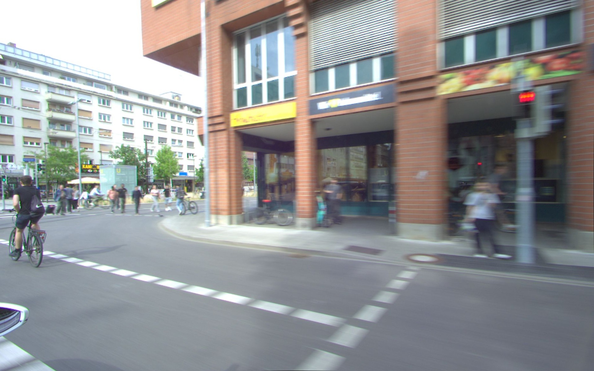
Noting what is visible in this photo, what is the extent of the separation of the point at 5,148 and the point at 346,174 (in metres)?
54.9

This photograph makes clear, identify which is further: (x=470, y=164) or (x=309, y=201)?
(x=470, y=164)

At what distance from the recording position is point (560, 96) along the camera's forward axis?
5.69m

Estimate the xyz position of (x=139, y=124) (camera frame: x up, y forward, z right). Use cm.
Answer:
(1325, 6227, -3226)

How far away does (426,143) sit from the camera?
26.7 ft

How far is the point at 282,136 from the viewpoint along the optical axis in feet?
44.5

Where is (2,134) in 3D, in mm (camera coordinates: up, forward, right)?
(7891, 44330, -43087)

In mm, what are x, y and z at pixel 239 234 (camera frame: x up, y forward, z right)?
(-1358, 9876, -1876)

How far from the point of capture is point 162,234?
10.6 meters

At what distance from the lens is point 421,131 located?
8.21 metres

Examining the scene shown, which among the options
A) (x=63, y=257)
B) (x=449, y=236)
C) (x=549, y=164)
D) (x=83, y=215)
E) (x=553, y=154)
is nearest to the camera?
(x=63, y=257)

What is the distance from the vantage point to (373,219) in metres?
12.2

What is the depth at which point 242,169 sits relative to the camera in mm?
12444

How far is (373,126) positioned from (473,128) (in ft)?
11.8

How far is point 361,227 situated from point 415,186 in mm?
2823

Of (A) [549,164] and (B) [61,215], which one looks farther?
(B) [61,215]

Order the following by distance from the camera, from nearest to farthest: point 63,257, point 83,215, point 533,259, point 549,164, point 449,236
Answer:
point 533,259
point 63,257
point 449,236
point 549,164
point 83,215

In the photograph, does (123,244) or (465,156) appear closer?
(123,244)

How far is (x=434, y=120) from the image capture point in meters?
8.04

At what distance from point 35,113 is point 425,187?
60627 mm

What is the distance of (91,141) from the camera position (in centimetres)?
5452

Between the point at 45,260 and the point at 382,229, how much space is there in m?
9.01

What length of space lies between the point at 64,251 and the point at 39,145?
54063 mm
